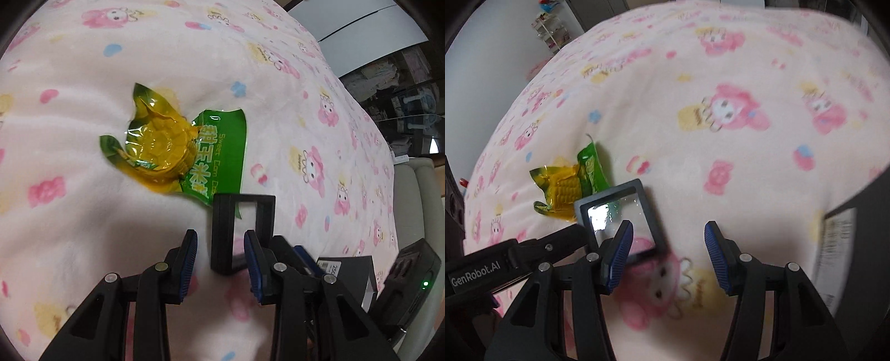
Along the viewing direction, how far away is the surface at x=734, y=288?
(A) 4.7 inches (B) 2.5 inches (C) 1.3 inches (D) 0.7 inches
B
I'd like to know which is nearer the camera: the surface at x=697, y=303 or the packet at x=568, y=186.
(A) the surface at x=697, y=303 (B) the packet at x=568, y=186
A
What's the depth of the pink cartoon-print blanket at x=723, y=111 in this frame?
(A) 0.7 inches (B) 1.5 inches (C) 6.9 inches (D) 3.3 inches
C
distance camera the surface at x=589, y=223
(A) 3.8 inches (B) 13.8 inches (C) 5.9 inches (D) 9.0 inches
C
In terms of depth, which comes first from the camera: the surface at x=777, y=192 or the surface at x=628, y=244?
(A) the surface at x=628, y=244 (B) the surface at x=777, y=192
A
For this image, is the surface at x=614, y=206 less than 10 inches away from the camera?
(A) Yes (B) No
A
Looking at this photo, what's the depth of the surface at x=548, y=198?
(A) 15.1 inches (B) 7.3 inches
B
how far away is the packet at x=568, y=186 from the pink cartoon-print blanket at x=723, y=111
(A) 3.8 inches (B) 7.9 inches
B
